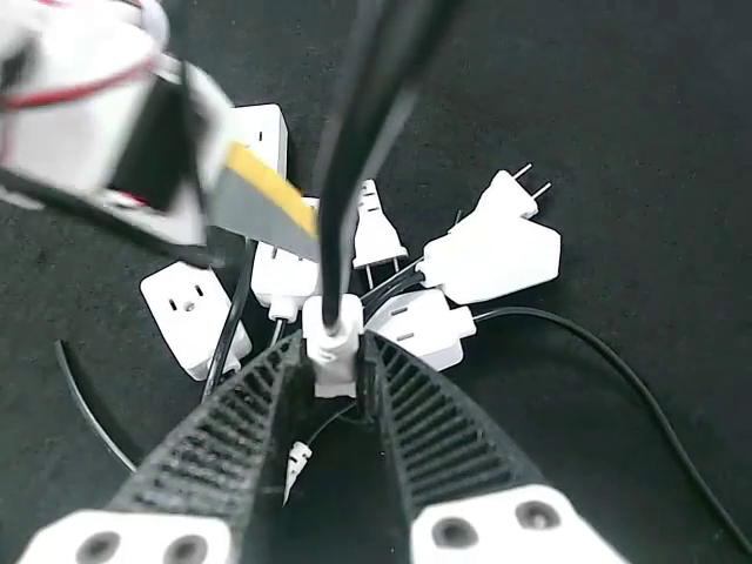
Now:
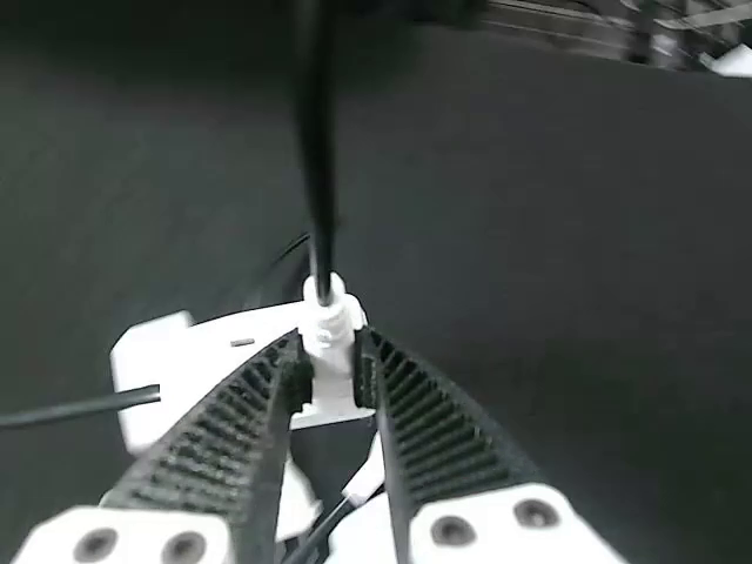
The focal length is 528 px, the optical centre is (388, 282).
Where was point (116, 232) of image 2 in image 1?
[226, 30]
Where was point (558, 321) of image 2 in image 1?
[643, 120]
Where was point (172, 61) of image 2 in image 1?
out of view
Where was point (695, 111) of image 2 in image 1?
out of view
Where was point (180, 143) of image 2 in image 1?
out of view
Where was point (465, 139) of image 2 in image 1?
out of view
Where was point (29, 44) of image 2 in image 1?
out of view
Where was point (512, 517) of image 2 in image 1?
on the gripper
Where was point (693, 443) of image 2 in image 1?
out of view
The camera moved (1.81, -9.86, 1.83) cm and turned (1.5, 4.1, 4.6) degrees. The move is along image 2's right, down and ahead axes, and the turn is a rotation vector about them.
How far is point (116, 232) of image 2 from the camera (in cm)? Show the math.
Same point in image 1: (226, 30)
Lens distortion: small
Corrected for the turn = (226, 30) rotated by (-1.5, -4.1, -4.6) degrees = (166, 56)
Shift in y = 56 - 232 = -176 px
Pixels from centre = 56 - 282 = -226 px
Depth = (focal length * move down - pixels from centre * move ahead) / shift = (528 * (-9.86) - (-226) * 1.83) / (-176) = (-5206.08 - (-413.58)) / (-176) = -4792.5 / (-176) = 27.2 cm
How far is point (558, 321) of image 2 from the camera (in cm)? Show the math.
Same point in image 1: (643, 120)
Lens distortion: small
Corrected for the turn = (643, 120) rotated by (-1.5, -4.1, -4.6) degrees = (584, 122)
Shift in y = 122 - 321 = -199 px
Pixels from centre = 122 - 282 = -160 px
Depth = (focal length * move down - pixels from centre * move ahead) / shift = (528 * (-9.86) - (-160) * 1.83) / (-199) = (-5206.08 - (-292.8)) / (-199) = -4913.28 / (-199) = 24.7 cm
